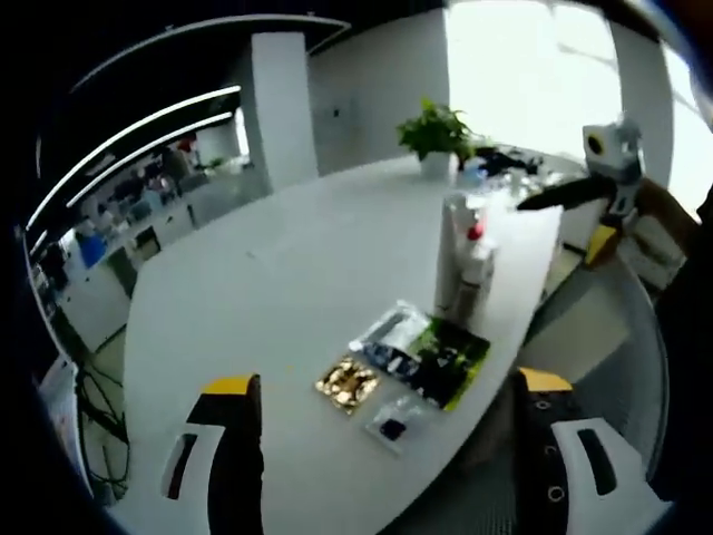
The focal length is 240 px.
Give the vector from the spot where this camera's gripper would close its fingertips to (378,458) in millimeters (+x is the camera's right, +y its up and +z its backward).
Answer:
(2, -138, -64)

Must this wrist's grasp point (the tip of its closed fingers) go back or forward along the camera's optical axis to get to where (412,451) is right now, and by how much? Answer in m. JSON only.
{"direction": "forward", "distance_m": 0.067}

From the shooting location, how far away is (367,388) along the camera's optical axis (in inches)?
10.27

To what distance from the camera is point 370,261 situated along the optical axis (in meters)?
0.482

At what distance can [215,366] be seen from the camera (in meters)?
0.285

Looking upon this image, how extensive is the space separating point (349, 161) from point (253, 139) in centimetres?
130.7

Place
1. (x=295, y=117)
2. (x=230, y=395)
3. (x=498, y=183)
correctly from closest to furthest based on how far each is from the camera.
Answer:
(x=230, y=395) → (x=498, y=183) → (x=295, y=117)

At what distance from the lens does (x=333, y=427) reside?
220mm

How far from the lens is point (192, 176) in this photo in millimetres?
2423

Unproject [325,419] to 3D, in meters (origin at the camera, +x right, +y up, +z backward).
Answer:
(-0.060, -0.165, -0.229)

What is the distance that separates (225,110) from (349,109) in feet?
9.143

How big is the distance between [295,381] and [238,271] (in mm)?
353

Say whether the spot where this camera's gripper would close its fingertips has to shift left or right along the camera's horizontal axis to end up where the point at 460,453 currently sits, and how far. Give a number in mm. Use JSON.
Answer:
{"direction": "right", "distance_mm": 90}

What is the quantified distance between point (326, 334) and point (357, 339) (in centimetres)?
4.7

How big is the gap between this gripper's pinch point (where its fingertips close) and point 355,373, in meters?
0.172

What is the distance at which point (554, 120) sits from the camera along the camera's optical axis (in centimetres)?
128.8

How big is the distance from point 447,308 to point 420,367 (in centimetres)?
8.7

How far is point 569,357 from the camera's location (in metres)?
0.905

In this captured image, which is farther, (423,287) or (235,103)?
(235,103)

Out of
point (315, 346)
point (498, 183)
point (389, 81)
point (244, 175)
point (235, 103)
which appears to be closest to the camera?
point (315, 346)

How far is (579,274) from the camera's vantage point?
25.1 centimetres

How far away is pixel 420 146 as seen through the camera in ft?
2.979

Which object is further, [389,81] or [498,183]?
[389,81]

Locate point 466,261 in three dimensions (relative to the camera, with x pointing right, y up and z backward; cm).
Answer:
(10.3, 1.5, -26.4)

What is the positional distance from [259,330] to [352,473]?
0.865 feet

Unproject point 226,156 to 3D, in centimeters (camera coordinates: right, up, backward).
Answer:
(-304.6, 236.6, -359.7)
